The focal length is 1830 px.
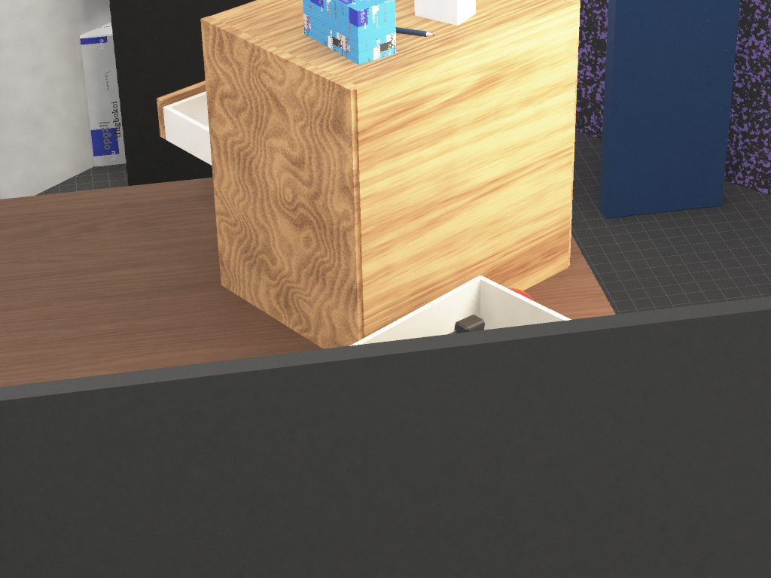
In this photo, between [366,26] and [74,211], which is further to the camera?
[74,211]

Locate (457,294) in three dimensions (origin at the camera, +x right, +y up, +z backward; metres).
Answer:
(0.097, -0.008, -2.476)

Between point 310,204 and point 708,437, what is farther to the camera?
point 310,204

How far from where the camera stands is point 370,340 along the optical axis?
237.7 cm

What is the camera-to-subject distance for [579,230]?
4743 mm

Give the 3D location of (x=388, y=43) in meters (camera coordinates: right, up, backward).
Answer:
(0.004, 0.321, -2.383)

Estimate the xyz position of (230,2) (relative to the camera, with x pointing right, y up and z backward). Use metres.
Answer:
(-0.403, 0.742, -4.733)

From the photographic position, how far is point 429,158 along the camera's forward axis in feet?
8.032

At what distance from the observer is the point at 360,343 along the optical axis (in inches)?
93.23

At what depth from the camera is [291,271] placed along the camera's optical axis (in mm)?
2568

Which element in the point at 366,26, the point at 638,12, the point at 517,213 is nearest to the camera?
the point at 366,26

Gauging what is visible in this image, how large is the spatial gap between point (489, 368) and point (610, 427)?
13.4 centimetres

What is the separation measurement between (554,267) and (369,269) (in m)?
0.391

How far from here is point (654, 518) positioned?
1.660 m

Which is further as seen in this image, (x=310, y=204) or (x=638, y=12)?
(x=638, y=12)

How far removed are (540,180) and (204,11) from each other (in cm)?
228.7

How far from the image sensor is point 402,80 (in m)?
2.355

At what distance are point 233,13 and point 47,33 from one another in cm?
239.9

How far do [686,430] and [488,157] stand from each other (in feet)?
3.195

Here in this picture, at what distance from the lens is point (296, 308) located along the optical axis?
2.593m

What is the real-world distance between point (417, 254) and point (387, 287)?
63 mm

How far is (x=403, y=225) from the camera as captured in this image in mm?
2465

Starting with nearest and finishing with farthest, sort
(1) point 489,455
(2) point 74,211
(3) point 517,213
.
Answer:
1. (1) point 489,455
2. (3) point 517,213
3. (2) point 74,211
